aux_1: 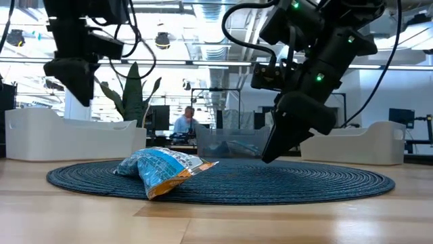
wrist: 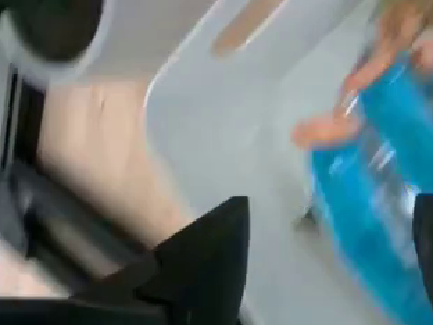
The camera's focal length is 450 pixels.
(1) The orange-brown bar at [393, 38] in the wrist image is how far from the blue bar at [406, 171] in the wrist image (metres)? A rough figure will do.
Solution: about 0.05 meters
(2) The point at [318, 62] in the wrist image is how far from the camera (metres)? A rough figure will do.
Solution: about 0.22 meters
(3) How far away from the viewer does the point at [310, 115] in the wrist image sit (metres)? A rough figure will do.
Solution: about 0.23 meters
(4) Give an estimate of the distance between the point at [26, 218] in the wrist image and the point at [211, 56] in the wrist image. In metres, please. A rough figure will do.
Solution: about 0.27 meters
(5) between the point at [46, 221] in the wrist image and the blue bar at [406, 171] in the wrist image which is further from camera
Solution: the point at [46, 221] in the wrist image
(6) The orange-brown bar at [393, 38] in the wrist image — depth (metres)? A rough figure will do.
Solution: about 0.17 meters
